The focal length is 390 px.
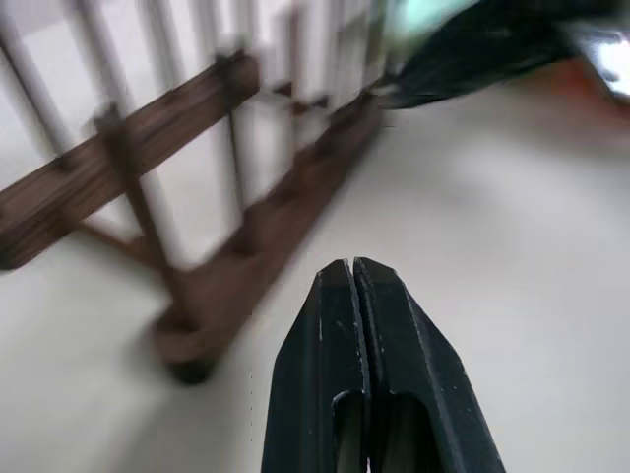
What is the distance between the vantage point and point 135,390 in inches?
4.99

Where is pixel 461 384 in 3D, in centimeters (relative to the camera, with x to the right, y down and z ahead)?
(2.3, 2.3, 6.1)

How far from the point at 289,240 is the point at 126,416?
0.089 m

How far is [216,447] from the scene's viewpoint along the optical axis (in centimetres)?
11.8

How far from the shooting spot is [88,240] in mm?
166

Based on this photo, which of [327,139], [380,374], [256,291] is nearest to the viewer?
[380,374]

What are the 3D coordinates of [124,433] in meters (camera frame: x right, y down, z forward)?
(-0.058, 0.059, 0.118)

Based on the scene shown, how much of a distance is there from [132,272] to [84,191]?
0.045 meters

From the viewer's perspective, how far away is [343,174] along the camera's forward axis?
8.18 inches

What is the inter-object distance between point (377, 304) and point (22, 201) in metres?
0.161

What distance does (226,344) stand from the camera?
0.462 feet

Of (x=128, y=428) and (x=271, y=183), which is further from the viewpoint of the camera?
(x=271, y=183)

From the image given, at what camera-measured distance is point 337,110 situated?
8.96 inches

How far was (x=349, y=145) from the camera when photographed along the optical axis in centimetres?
21.2

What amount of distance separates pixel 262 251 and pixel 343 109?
111mm

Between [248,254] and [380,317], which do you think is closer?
[380,317]

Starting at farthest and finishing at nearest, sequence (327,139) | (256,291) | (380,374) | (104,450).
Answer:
1. (327,139)
2. (256,291)
3. (104,450)
4. (380,374)

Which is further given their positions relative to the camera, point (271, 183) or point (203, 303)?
point (271, 183)

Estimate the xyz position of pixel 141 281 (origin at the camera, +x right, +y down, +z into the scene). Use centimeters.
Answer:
(-7.0, 1.7, 15.6)

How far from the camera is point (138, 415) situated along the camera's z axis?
12.2 cm

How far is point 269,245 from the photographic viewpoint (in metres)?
0.163

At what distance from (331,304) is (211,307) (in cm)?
8.0

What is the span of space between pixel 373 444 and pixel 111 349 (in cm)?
10.9
